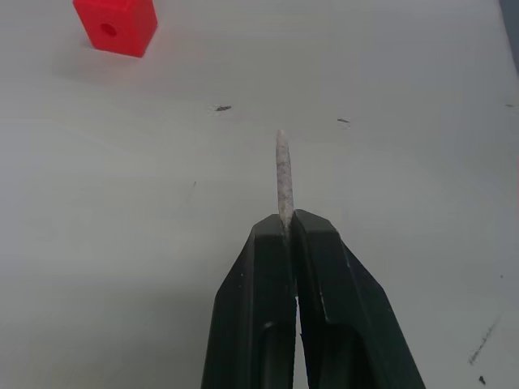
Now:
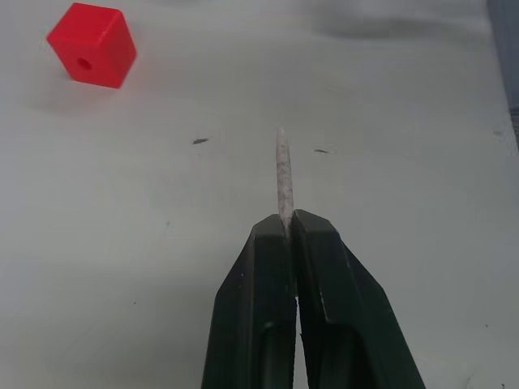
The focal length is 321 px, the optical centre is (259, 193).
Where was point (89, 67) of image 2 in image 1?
[113, 33]
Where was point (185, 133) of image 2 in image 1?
[207, 101]
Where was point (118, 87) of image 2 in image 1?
[140, 55]
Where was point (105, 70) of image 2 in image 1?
[128, 37]
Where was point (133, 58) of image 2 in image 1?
[155, 28]
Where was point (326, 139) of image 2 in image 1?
[347, 111]
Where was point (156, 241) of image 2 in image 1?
[181, 202]
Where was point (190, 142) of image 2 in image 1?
[213, 110]
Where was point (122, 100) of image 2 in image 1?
[144, 69]
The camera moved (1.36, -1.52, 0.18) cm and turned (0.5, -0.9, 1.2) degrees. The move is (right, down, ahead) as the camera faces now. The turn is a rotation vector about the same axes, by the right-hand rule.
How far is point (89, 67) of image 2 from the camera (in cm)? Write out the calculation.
In image 1: (113, 33)
Lens distortion: small
With the camera's turn undone = (113, 33) rotated by (-0.5, 0.9, -1.2) degrees = (116, 41)
Parallax in x = 116 - 89 = 27 px
Pixels from centre = 116 - 259 = -143 px
Depth = (focal length · move right - pixels from centre · move ahead) / parallax = (321 · 1.36 - (-143) · 0.18) / 27 = (436.56 - (-25.74)) / 27 = 462.3 / 27 = 17.1 cm
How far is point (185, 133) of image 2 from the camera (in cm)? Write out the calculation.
In image 1: (207, 101)
Lens distortion: small
With the camera's turn undone = (207, 101) rotated by (-0.5, 0.9, -1.2) degrees = (210, 105)
Parallax in y = 105 - 133 = -28 px
Pixels from centre = 105 - 193 = -88 px
Depth = (focal length · move down - pixels from centre · move ahead) / parallax = (321 · (-1.52) - (-88) · 0.18) / (-28) = (-487.92 - (-15.84)) / (-28) = -472.08 / (-28) = 16.9 cm
